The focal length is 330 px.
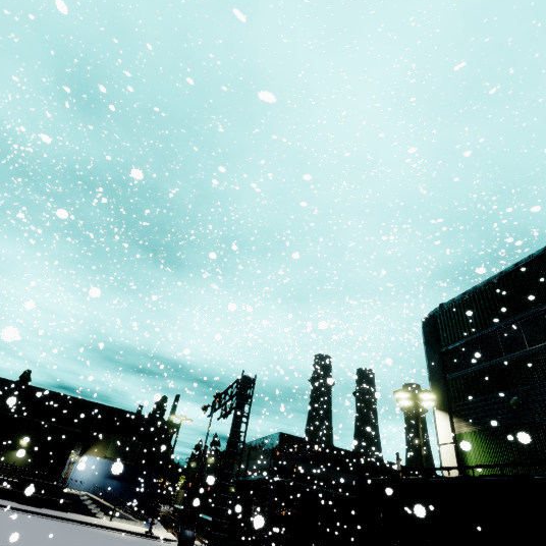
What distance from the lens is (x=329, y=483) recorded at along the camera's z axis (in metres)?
37.4

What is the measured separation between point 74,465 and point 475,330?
144 ft

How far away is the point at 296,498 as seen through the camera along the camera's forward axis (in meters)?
35.2

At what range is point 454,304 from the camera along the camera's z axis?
66.6ft

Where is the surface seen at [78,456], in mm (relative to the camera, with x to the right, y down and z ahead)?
(-23368, 22040, 37730)

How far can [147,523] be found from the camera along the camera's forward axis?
120 ft

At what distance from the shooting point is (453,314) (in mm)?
20191

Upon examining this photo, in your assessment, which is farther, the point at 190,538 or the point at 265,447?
the point at 265,447

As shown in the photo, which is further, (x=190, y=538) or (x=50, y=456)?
(x=50, y=456)

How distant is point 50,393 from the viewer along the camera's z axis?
1550 inches

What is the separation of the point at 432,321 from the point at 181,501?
55.9m

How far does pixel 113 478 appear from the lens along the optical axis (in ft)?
126

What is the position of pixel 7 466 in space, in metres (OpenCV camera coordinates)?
(-25.17, 18.26, 29.33)

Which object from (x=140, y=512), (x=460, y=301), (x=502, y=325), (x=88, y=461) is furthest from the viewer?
(x=88, y=461)

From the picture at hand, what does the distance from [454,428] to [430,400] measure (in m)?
1.97

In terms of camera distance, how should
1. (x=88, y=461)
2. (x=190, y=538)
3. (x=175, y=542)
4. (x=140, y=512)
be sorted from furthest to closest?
(x=88, y=461), (x=140, y=512), (x=175, y=542), (x=190, y=538)

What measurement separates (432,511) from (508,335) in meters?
9.58

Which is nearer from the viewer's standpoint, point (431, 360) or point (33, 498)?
point (431, 360)

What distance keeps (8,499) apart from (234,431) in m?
25.0

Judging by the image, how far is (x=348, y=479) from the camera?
38.4 meters

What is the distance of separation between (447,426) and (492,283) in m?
7.93

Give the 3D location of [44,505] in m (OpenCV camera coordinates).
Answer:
(-19.81, 20.09, 26.99)

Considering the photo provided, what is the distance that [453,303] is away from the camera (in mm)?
20220
